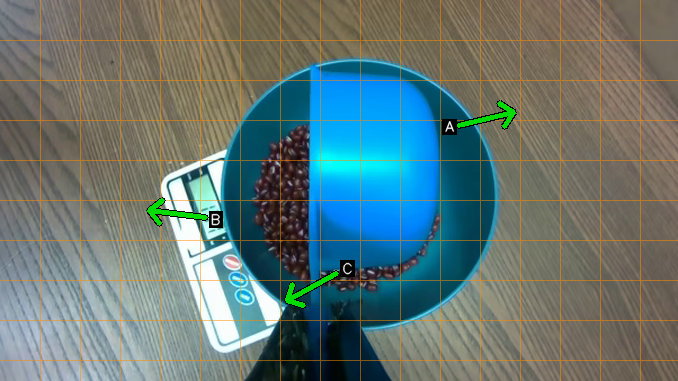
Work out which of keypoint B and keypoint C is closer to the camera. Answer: keypoint C
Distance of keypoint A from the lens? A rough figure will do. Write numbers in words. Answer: fourteen inches
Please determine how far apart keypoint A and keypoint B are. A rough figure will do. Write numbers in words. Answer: fourteen inches
